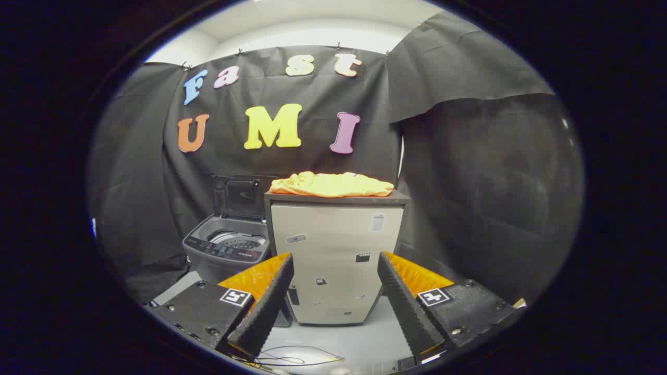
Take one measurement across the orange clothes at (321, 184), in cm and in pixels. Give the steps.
Actual size ≈ 36.4 cm
Edges: (271, 184), (393, 185)
Size in the image = √((393 − 271)² + (185 − 184)²) = 122 px
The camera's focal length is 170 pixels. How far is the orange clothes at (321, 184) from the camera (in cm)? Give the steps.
Distance from the camera = focal length × actual size / size in the image = 170 × 36.4 / 122 = 50.7 cm
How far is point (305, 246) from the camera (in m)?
0.422
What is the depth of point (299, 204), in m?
0.401
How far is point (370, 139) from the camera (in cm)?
99.1
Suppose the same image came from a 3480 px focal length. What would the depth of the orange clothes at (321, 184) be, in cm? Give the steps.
Distance from the camera = focal length × actual size / size in the image = 3480 × 36.4 / 122 = 1038.3 cm
